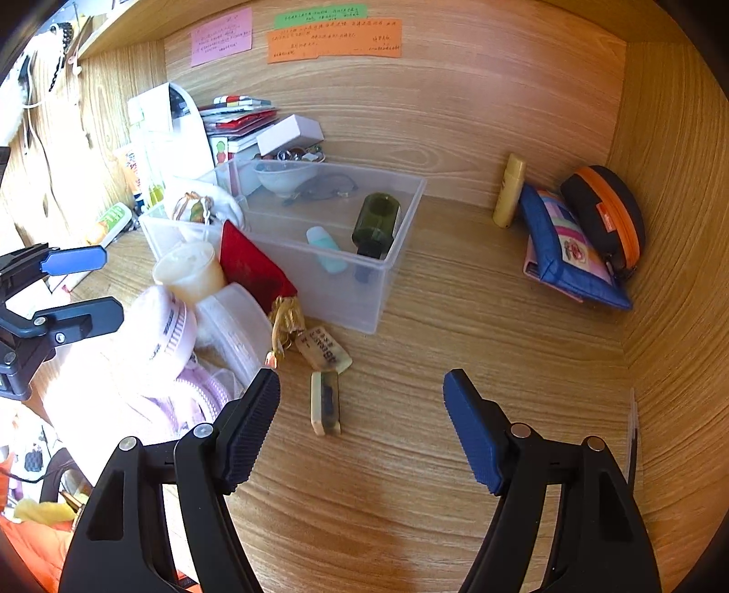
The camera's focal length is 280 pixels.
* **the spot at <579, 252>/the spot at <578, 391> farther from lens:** spot at <579, 252>
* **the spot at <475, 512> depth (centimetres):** 12.4
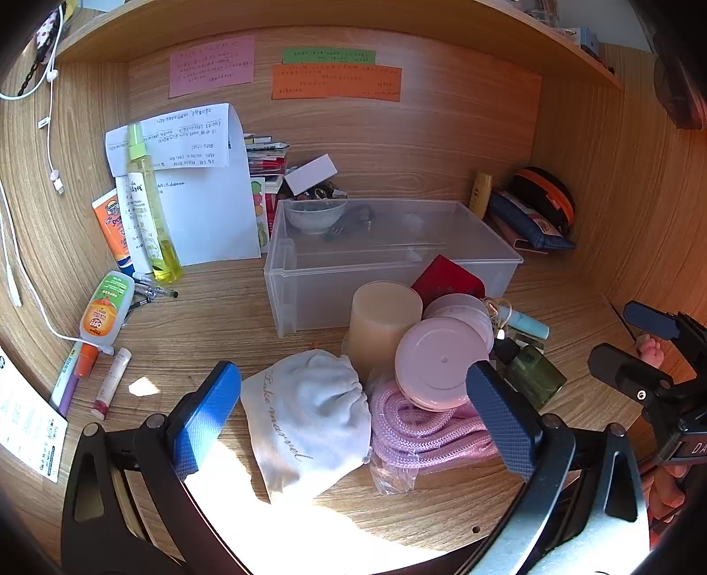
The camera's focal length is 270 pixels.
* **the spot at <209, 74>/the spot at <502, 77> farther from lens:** spot at <502, 77>
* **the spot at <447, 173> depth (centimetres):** 47.1
